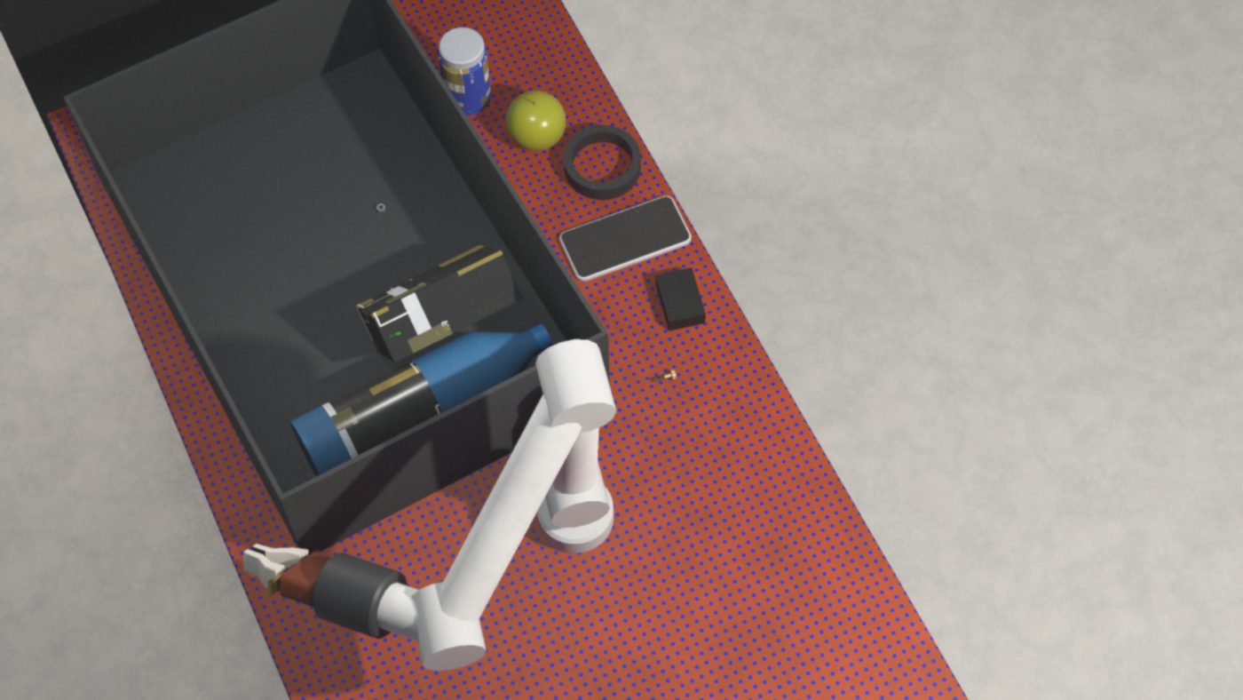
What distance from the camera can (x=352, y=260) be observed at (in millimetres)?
2443

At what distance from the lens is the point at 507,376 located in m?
2.296

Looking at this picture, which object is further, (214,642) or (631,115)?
(631,115)

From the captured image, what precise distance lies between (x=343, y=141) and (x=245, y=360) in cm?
32.7

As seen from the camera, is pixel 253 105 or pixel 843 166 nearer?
pixel 253 105

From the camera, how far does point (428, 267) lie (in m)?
2.438

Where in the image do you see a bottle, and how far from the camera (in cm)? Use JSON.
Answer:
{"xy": [414, 394], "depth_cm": 226.0}

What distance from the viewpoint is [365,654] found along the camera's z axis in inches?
86.99

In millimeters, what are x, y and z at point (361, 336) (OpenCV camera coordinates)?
(-312, -17, 2394)

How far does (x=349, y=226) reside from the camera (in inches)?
97.08

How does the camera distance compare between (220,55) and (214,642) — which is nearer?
(220,55)

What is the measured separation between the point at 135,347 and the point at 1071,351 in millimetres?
1467

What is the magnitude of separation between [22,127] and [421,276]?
125.7 cm

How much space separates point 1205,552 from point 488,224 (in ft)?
4.031

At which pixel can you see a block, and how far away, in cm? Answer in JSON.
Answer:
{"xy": [680, 298], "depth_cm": 239.1}

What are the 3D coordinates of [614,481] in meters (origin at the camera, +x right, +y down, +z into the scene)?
(-0.008, 0.152, 2.306)

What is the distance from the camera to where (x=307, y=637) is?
7.281 ft

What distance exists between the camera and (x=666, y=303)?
94.04 inches

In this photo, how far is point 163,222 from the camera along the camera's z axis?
8.107 feet
